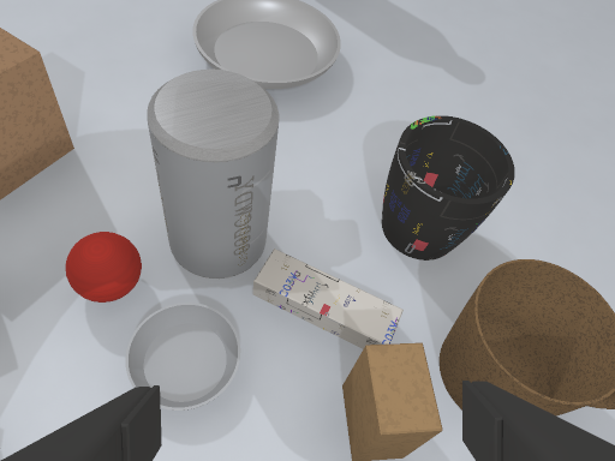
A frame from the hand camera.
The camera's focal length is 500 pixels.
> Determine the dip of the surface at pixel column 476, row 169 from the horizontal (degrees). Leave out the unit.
86
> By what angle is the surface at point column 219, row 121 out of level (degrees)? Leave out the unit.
0
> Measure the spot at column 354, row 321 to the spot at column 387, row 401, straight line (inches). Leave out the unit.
3.0
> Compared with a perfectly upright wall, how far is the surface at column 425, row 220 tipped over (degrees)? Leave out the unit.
4
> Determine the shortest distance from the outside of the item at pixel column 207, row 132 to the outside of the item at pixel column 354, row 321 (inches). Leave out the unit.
0.3
